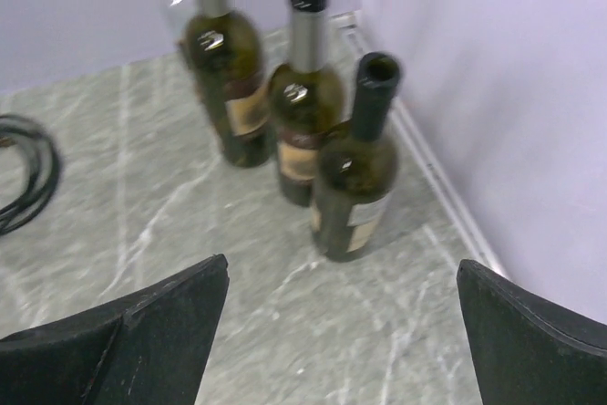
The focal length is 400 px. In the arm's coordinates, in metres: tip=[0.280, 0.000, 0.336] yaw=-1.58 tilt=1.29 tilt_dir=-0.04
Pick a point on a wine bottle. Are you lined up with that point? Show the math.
Wine bottle: at (223, 38)
Spot straight below the gripper: (323, 350)
Error right in the image ≈ -0.102 m
Error up in the image ≈ 0.243 m
Image right, in the arm's axes = (cos(yaw), sin(yaw)) = (cos(-1.58), sin(-1.58)) = (-0.009, -1.000)
Image up, in the arm's axes = (-sin(yaw), cos(yaw)) = (1.000, -0.009)
Move = error right × image right + error up × image up = -0.102 × (-0.009, -1.000) + 0.243 × (1.000, -0.009) = (0.244, 0.100) m
New position = tip + move = (0.280, 0.000) + (0.244, 0.100) = (0.524, 0.100) m
Distance to move = √(0.244² + 0.100²) = 0.264 m
Lined up (within 0.02 m)? 0.264 ≥ 0.02, so no
